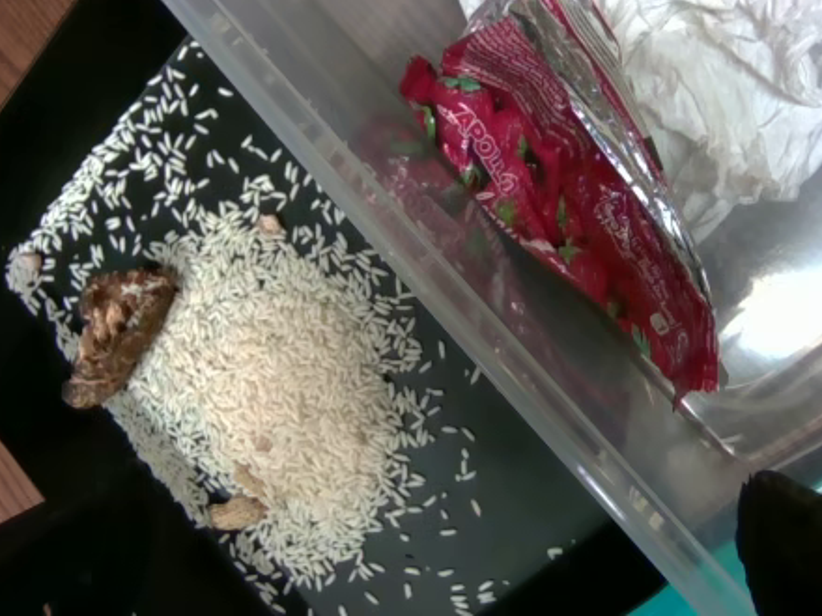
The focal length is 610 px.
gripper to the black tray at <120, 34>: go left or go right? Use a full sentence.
Relative to the end effector, the black tray at <120, 34> falls on the left.

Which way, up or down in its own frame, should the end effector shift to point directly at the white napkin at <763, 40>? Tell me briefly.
The gripper should go up.

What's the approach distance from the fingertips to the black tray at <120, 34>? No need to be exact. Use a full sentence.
Along where the gripper points, the separation between its tips and the black tray at <120, 34> is 17 centimetres.

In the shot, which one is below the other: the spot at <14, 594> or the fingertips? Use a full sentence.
The spot at <14, 594> appears below the fingertips in the shot.

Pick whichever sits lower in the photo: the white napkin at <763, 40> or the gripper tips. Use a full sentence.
The gripper tips are lower in the photo.

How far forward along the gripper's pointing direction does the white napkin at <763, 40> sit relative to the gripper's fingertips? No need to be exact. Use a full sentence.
The fingertips would draw even with the white napkin at <763, 40> after a forward move of 11 centimetres.

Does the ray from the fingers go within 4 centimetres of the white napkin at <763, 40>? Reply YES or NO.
NO

